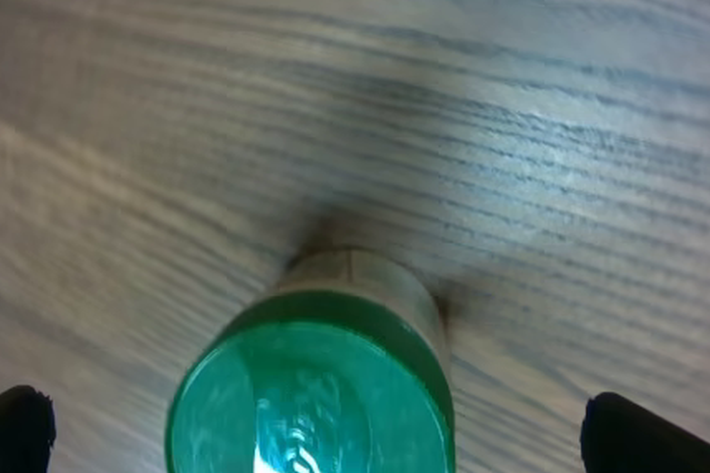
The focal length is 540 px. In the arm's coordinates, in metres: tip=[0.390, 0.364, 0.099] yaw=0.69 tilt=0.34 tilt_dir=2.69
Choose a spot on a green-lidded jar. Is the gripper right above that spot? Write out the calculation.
Green-lidded jar: at (308, 437)
Spot straight below the gripper: (340, 375)
Error right in the image ≈ -0.006 m
Error up in the image ≈ -0.014 m
Image right, in the arm's axes = (cos(yaw), sin(yaw)) = (cos(0.69), sin(0.69)) = (0.771, 0.637)
Image up, in the arm's axes = (-sin(yaw), cos(yaw)) = (-0.637, 0.771)
Move = error right × image right + error up × image up = -0.006 × (0.771, 0.637) + (-0.014) × (-0.637, 0.771) = (0.004, -0.015) m
New position = tip + move = (0.390, 0.364) + (0.004, -0.015) = (0.394, 0.349) m
Distance to move = √(0.004² + (-0.015)²) = 0.016 m
Lined up (within 0.02 m)? 0.016 < 0.02, so yes
